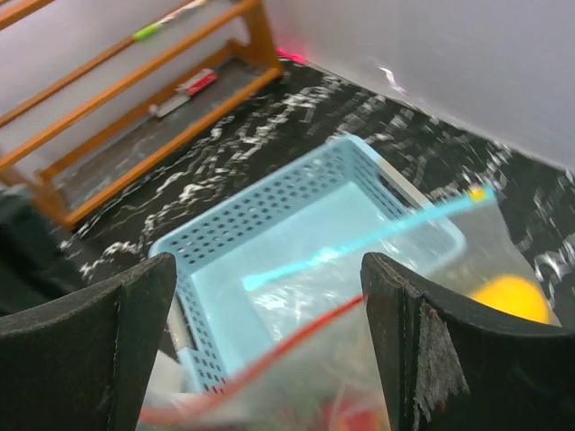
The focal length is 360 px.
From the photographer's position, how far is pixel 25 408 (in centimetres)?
6.8

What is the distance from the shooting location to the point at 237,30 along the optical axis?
76.3cm

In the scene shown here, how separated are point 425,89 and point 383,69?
0.279 feet

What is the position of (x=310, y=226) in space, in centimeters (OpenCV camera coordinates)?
(3.1, 1.6, 49.0)

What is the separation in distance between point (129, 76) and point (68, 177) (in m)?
0.287

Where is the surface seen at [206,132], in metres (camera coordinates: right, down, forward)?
(-0.154, -0.156, 0.674)

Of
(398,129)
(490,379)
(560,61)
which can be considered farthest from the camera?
(398,129)

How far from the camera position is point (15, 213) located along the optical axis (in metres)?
0.207

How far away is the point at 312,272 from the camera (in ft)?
1.117

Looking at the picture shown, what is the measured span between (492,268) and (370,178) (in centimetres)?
17.7

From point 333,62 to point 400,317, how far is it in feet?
2.165

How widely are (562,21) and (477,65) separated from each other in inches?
4.07

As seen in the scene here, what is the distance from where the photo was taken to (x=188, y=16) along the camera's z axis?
0.621 metres

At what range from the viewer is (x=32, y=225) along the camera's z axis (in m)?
0.216

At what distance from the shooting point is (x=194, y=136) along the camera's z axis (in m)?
0.673

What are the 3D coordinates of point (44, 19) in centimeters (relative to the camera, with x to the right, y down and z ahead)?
(-39.5, -31.9, 57.7)

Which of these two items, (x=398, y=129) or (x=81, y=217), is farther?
(x=81, y=217)

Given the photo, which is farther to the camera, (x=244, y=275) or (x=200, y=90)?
(x=200, y=90)

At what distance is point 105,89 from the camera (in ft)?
1.744

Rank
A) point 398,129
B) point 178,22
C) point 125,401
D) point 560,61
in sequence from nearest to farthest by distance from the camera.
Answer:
point 125,401
point 560,61
point 398,129
point 178,22

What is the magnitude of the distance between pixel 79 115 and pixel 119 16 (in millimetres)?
246

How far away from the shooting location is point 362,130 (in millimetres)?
574

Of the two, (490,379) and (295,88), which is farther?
(295,88)
